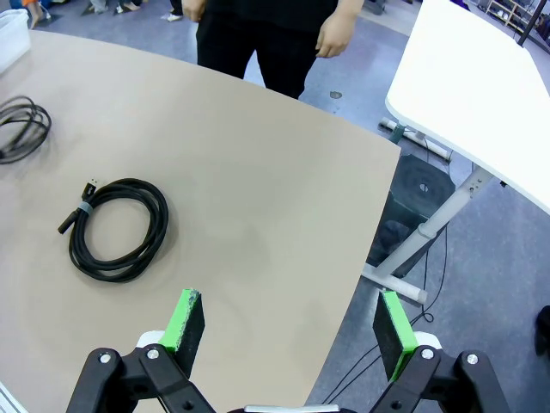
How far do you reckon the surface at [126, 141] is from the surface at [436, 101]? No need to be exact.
60 cm
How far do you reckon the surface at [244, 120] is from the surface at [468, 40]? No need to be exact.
95 cm
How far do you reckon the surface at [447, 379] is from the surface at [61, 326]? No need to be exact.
37 cm
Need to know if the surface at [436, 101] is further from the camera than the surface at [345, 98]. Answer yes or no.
no
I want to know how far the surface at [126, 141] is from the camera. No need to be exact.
42 cm
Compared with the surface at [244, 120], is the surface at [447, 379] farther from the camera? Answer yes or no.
no
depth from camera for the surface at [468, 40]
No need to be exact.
83 cm
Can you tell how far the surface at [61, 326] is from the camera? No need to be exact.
28 cm
